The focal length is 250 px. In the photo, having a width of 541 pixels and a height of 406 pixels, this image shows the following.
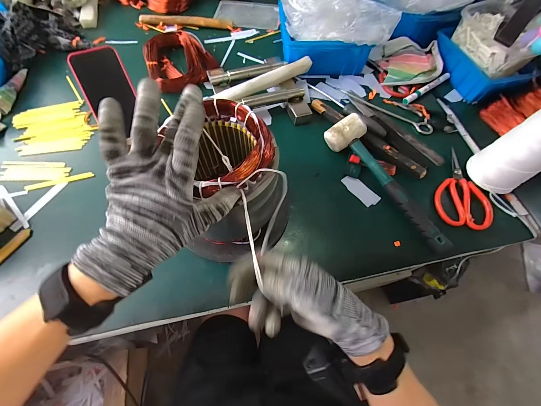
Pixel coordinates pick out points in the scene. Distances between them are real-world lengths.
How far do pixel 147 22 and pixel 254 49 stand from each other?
298 millimetres

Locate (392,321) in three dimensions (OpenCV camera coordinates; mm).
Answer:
(514, 500, 1057)

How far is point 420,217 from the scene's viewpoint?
0.418 meters

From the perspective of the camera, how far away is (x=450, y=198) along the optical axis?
453mm

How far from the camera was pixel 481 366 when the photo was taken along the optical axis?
42.02 inches

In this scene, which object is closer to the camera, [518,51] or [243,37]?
[518,51]

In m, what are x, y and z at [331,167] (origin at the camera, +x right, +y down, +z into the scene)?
(0.118, -0.068, 0.483)

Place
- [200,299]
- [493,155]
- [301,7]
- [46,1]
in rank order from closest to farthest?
[200,299], [493,155], [301,7], [46,1]

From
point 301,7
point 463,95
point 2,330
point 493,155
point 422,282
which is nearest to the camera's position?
point 2,330

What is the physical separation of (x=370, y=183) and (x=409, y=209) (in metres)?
0.079

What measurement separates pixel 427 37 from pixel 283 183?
58.8 centimetres

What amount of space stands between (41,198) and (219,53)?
0.502 m

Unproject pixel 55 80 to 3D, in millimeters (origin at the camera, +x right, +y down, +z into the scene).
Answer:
(-522, -297, 610)

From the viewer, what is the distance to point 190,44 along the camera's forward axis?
0.590 meters

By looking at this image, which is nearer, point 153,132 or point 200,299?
point 153,132

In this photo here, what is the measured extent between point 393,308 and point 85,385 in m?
1.122

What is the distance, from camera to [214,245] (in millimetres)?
392

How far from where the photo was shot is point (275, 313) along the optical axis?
10.36 inches

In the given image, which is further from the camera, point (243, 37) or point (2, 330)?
point (243, 37)

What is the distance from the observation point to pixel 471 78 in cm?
54.7

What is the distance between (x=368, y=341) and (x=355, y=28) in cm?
54.9

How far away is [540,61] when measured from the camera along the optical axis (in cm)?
52.1

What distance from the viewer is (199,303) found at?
367 millimetres
